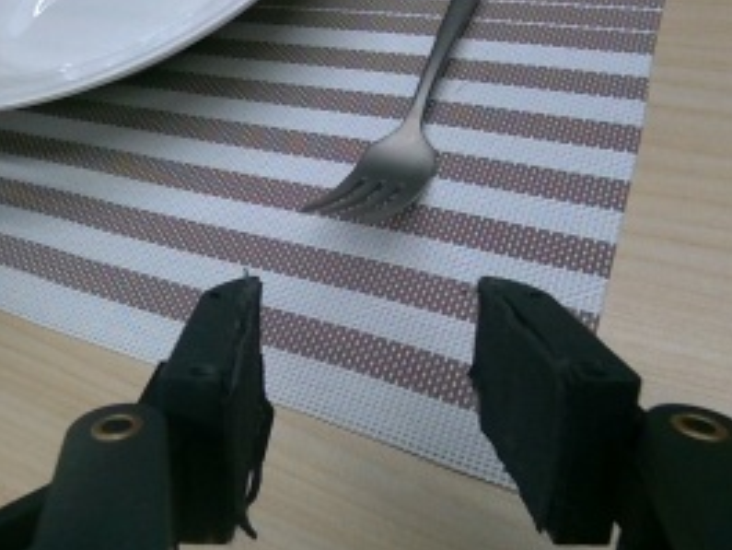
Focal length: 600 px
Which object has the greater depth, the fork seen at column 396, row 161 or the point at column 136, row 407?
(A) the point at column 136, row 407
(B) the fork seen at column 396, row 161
(B)
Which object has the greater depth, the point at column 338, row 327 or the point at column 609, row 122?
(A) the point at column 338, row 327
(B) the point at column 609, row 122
(B)
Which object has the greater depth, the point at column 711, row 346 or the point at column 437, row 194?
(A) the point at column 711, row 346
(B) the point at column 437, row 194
(B)
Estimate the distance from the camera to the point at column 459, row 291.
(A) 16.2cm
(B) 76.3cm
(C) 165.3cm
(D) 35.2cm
(A)
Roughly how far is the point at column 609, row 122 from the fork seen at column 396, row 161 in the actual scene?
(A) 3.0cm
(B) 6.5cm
(B)
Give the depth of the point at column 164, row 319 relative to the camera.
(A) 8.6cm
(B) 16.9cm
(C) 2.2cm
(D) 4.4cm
(B)
